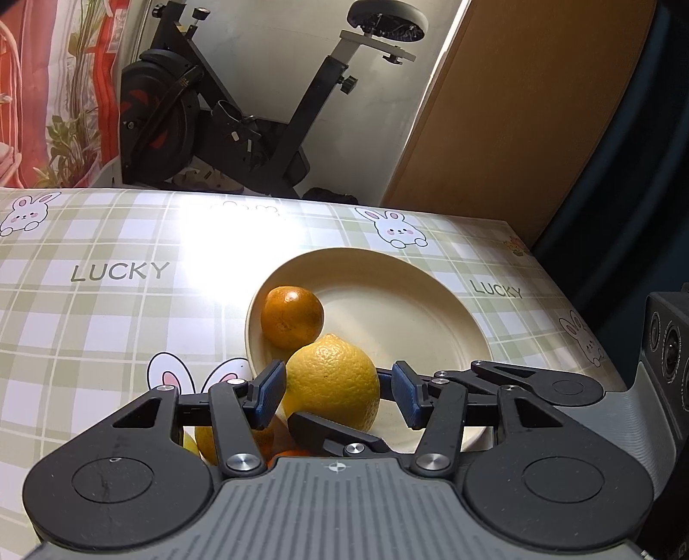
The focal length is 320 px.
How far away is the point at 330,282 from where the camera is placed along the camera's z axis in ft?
0.883

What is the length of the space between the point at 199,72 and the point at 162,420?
993 mm

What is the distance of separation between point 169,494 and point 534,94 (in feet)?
1.941

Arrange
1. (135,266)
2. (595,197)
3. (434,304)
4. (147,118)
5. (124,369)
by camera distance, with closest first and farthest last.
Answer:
(124,369) → (135,266) → (434,304) → (595,197) → (147,118)

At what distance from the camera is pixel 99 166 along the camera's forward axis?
2.349ft

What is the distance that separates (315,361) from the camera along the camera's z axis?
0.148 m

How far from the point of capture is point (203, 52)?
35.01 inches

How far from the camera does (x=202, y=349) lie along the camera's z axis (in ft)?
0.661

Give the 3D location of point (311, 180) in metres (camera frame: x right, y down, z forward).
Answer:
(-0.107, -0.439, 1.224)

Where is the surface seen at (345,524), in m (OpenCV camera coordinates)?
(0.001, 0.038, 0.043)

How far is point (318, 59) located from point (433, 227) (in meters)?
0.906

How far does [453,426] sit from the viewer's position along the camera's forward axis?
0.074 m

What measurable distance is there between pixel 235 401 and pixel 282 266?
0.520ft

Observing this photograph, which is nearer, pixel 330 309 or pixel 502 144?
pixel 330 309

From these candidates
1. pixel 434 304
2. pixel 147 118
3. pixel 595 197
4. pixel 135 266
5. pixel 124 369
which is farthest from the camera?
pixel 147 118

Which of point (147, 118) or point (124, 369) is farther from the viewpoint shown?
point (147, 118)

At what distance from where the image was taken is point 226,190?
1123 millimetres

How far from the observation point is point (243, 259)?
272 mm

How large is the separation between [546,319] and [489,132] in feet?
1.016

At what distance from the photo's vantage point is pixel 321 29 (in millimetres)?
832

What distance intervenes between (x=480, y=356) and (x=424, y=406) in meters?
0.167

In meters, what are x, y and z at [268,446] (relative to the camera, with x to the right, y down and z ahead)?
(-0.035, 0.077, 0.145)

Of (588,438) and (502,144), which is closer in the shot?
(588,438)
